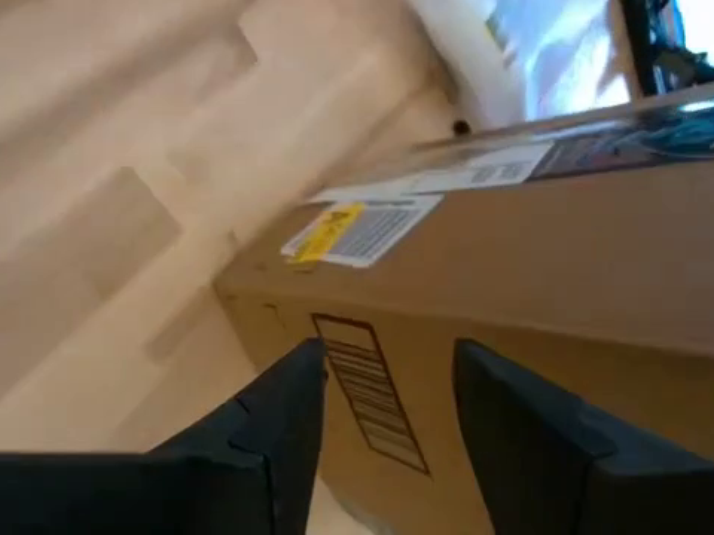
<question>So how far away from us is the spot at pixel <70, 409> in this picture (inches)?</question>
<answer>8.3</answer>
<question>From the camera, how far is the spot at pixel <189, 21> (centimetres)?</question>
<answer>24.4</answer>
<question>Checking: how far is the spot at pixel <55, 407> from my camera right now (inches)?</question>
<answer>8.1</answer>
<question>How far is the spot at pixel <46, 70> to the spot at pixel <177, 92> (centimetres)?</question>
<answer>5.9</answer>
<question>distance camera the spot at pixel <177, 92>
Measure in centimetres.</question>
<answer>24.1</answer>
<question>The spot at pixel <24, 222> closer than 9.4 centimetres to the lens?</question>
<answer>nope</answer>
